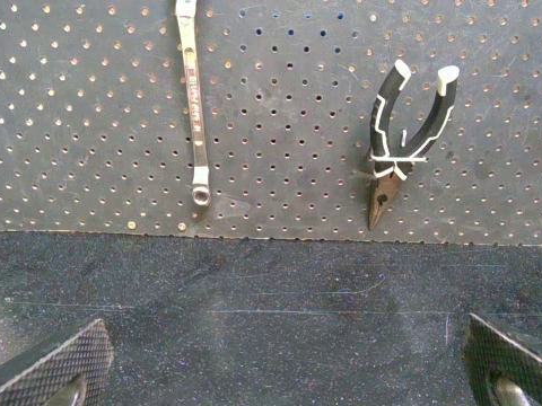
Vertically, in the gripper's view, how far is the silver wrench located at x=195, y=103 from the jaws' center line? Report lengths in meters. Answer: Up: 0.013 m.
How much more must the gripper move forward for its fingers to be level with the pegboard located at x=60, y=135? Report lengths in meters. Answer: Approximately 0.242 m.
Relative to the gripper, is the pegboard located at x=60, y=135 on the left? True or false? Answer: True.
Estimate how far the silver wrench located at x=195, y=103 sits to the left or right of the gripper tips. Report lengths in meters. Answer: Left: 0.083 m.
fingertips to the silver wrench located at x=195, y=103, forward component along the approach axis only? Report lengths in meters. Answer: Approximately 0.235 m.
